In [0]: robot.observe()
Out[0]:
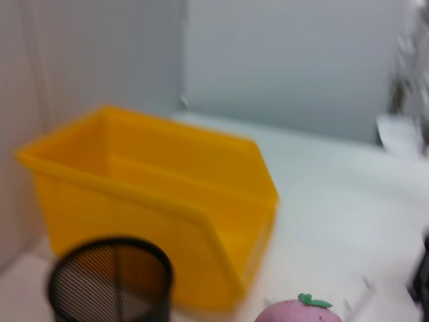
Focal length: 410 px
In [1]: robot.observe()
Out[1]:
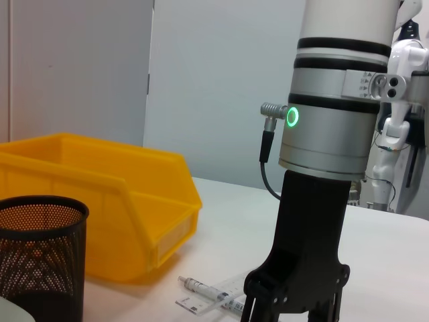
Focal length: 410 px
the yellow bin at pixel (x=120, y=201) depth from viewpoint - 405 mm
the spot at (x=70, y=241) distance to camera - 326 mm
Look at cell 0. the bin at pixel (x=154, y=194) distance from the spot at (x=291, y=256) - 208 mm
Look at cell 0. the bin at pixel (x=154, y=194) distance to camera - 334 mm
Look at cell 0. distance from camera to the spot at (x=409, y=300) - 422 mm
